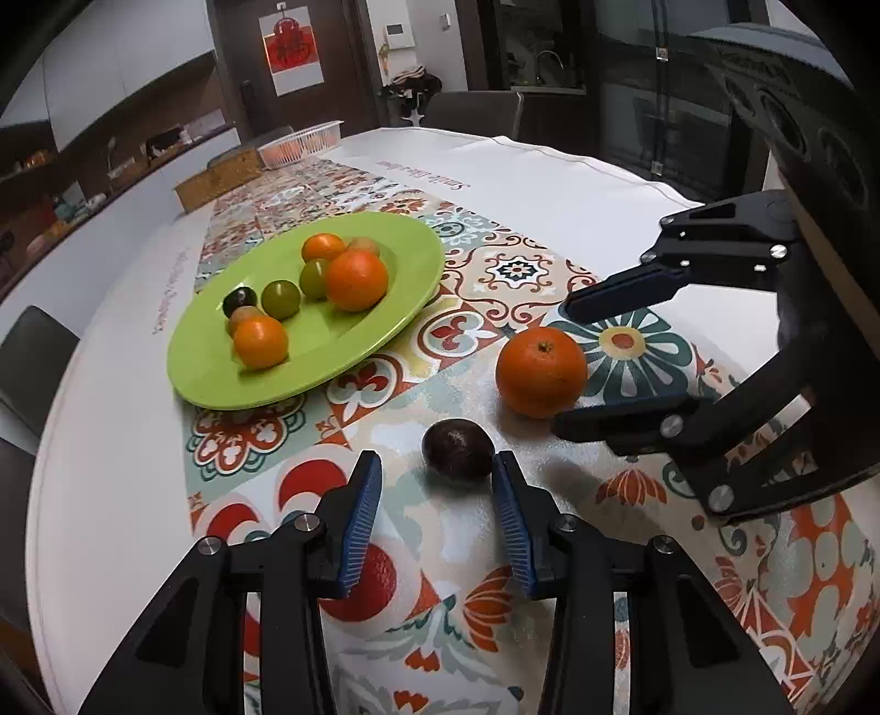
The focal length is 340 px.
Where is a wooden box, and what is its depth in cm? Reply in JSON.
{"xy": [218, 182], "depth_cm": 67.3}
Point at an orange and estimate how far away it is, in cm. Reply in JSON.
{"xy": [542, 372], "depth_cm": 12.5}
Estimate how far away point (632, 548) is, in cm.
6.7
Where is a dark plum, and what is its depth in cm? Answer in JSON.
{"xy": [458, 449], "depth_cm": 11.9}
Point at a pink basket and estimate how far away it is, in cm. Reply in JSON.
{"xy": [300, 144], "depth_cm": 70.0}
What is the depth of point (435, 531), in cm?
12.0
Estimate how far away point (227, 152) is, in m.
0.858
